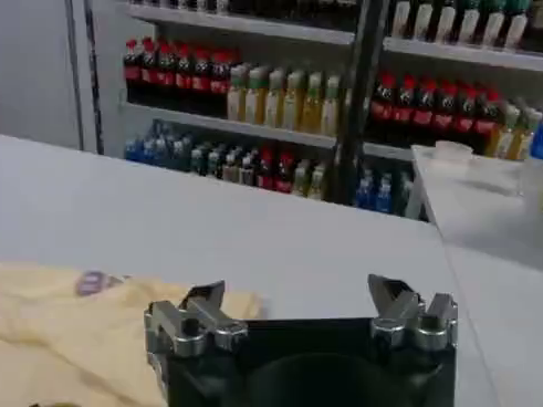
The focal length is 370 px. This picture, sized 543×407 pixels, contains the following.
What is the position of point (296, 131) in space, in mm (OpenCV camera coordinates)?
(97, -271, 1382)

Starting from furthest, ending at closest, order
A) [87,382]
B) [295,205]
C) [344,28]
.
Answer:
[344,28], [295,205], [87,382]

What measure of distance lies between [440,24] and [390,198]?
61.2 centimetres

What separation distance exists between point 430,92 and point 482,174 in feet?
1.438

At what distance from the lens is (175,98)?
1.477m

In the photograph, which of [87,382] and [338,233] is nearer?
[87,382]

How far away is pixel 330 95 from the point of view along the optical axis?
1318 mm

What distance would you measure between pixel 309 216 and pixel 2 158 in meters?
0.556

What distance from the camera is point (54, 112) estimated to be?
7.453ft

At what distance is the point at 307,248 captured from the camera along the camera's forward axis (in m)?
0.500

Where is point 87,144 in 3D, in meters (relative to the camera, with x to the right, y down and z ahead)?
(-1.113, -0.358, 2.279)

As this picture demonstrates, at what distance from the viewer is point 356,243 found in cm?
52.6

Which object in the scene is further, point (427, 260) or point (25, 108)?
point (25, 108)

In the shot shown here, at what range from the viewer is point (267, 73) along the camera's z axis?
1.398 meters

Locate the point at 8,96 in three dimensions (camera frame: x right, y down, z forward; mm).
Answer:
(-1606, -650, 2312)

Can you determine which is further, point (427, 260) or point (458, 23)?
point (458, 23)

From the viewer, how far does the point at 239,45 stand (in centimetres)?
161.3

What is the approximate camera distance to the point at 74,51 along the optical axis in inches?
82.02

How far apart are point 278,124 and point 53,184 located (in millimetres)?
914

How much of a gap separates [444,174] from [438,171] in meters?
0.014

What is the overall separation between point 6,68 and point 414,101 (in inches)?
91.89

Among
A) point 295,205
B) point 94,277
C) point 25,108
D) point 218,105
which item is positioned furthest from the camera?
point 25,108

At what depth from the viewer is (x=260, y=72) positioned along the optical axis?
1.369 metres
